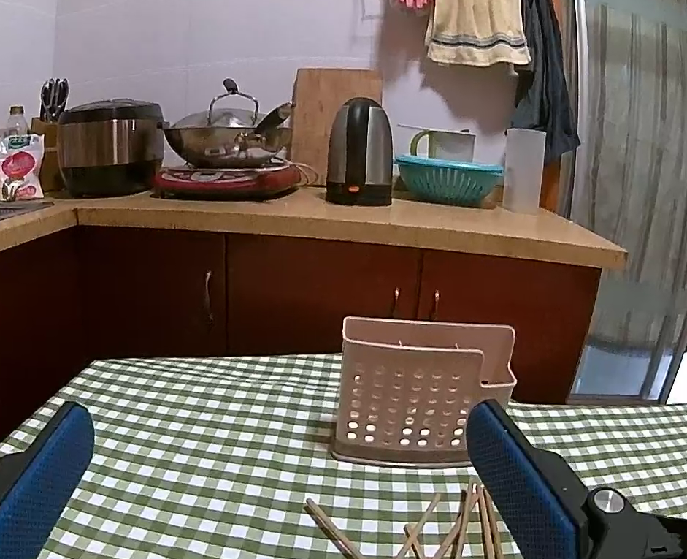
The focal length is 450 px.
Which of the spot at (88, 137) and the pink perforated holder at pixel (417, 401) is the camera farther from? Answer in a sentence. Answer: The spot at (88, 137) is more distant.
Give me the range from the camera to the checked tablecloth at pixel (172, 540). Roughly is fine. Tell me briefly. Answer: Estimated at 32 cm.
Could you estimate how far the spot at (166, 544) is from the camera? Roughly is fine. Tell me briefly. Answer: Close to 32 cm.
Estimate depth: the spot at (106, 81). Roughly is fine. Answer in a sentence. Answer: It's about 130 cm away.
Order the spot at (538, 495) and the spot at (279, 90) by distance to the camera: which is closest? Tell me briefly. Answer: Looks like the spot at (538, 495).
